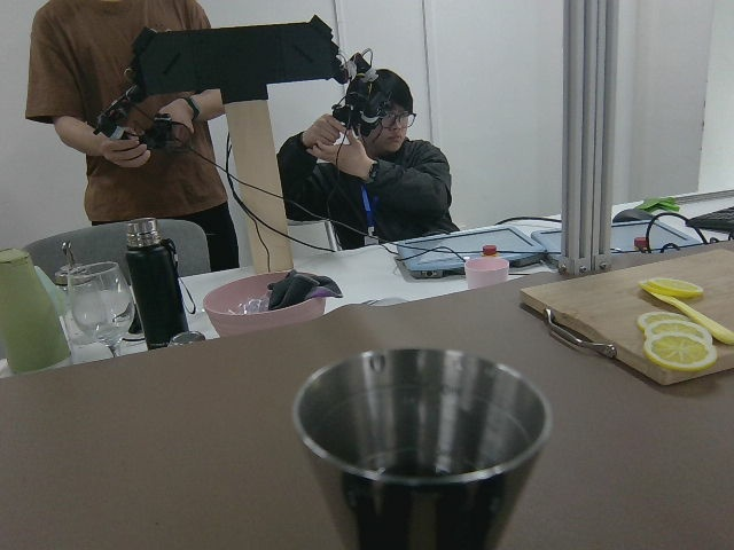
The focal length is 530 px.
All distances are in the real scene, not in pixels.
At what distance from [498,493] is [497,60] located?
294.7 cm

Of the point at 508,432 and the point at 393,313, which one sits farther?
the point at 393,313

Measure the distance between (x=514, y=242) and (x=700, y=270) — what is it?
0.552 metres

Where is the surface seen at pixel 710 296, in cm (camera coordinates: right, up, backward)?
(39.3, -2.1, -60.9)

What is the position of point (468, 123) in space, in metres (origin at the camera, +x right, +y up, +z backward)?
(0.524, 0.807, -2.777)

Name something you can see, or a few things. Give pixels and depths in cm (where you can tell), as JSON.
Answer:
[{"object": "black bottle", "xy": [150, 281], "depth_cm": 83.4}, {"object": "pink bowl", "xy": [258, 307]}, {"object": "brown tabletop", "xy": [173, 435], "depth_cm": 47.7}, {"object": "metal jigger", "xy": [423, 440], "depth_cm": 12.4}, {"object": "wooden cutting board", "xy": [596, 313], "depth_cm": 59.4}]

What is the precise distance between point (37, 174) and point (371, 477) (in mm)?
2677

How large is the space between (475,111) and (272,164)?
1825 mm

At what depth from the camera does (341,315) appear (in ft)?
2.273

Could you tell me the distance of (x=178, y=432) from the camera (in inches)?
18.98

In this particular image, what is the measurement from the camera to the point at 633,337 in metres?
0.529

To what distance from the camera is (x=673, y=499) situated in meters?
0.348

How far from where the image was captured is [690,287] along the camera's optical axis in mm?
619

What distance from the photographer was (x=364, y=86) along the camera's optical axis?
4.226 ft

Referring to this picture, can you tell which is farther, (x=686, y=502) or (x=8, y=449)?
(x=8, y=449)

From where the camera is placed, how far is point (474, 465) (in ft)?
0.389

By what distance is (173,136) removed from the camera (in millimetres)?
1414

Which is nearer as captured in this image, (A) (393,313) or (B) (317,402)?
(B) (317,402)
